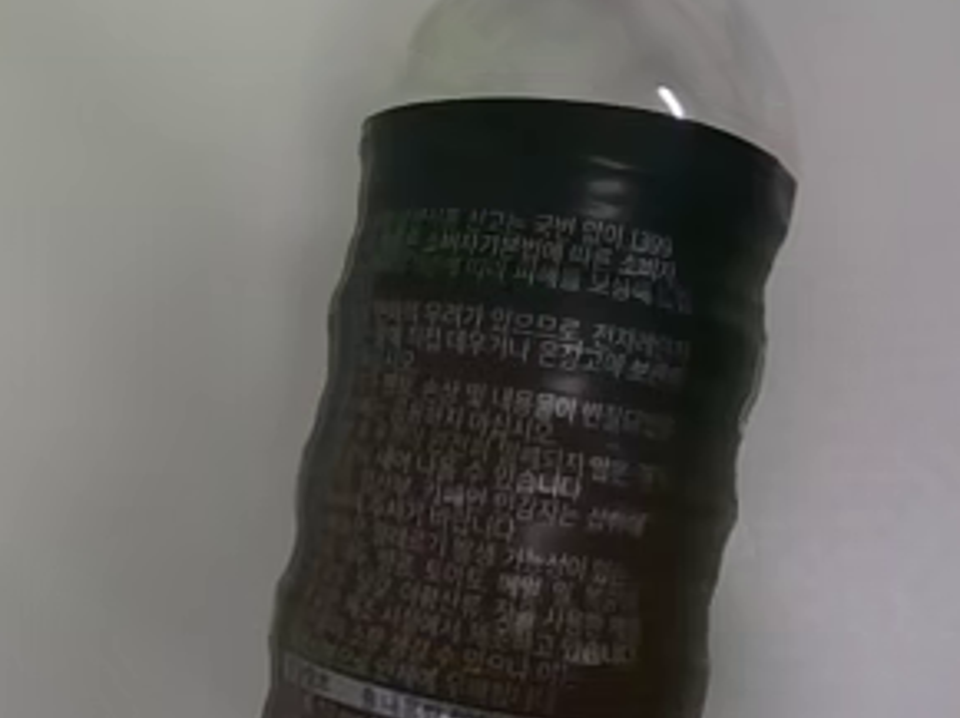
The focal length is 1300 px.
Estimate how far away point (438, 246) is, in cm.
18.5
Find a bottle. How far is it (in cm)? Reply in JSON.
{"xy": [518, 524], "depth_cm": 17.8}
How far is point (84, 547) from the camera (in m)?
0.26
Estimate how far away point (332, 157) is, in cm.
25.2
